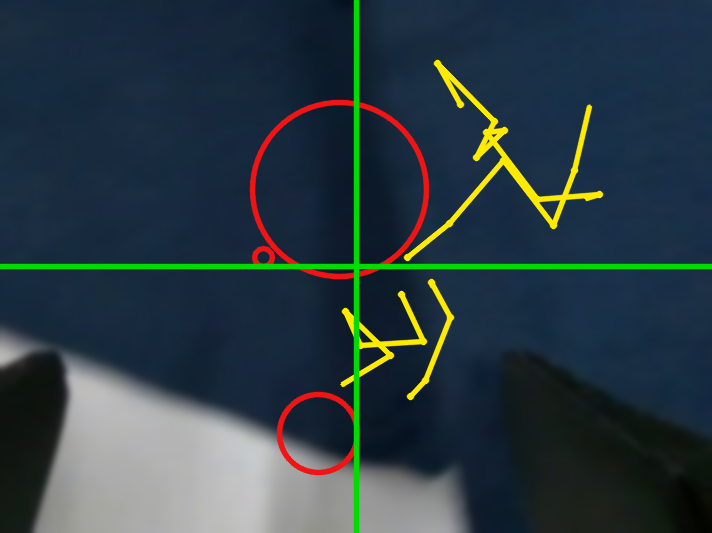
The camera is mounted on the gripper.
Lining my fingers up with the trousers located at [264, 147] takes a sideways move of 0.6 centimeters left.
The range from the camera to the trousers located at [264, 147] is 23.1 centimeters.
